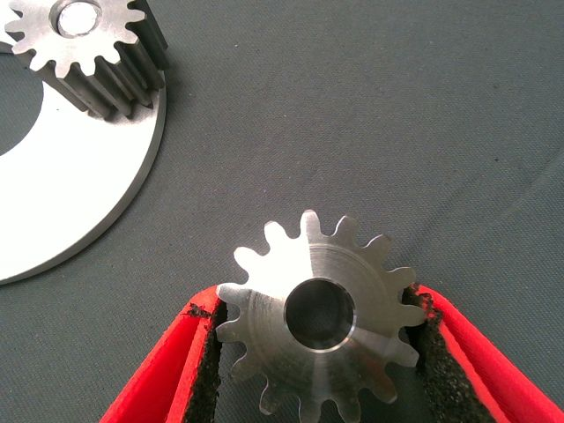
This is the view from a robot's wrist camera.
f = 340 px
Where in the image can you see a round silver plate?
(79,184)
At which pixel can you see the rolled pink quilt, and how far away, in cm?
rolled pink quilt not found
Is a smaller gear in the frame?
yes
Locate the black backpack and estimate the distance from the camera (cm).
black backpack not visible
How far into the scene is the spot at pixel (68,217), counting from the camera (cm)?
11.6 cm
